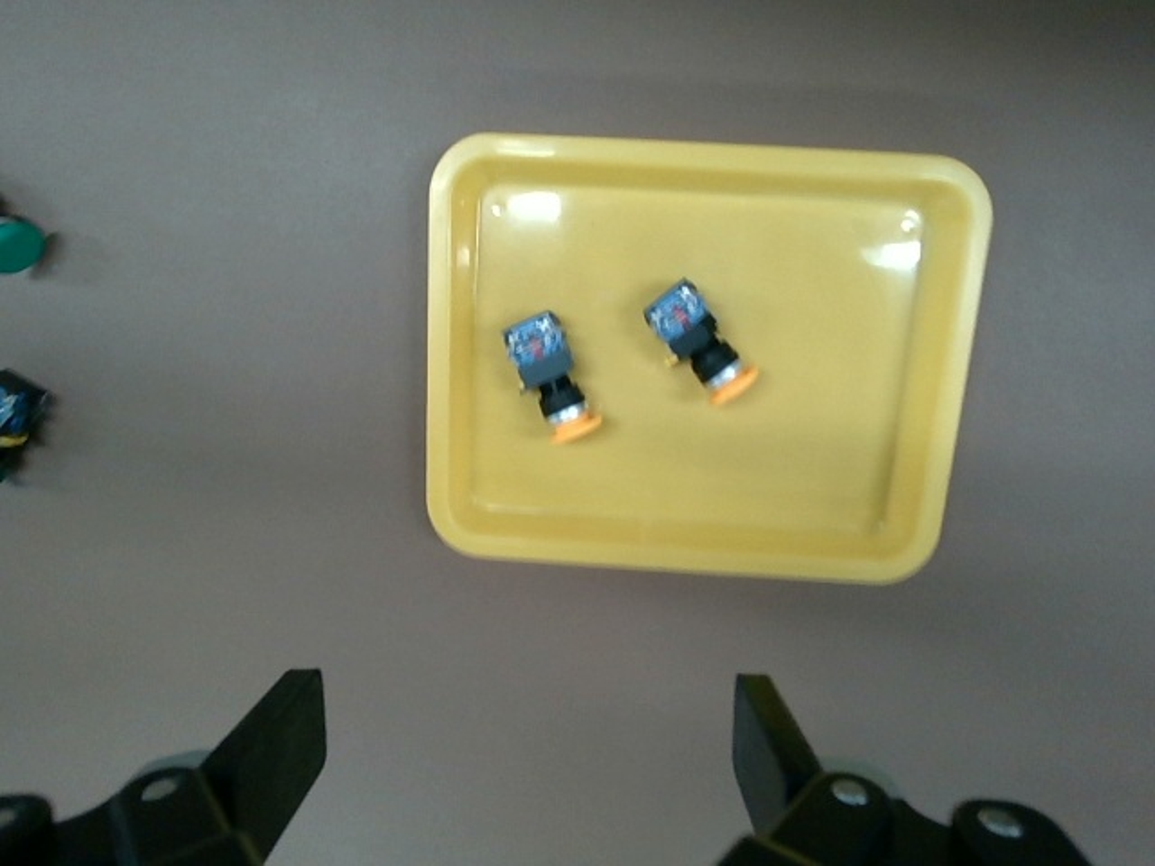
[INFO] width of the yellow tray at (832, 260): 33.3cm
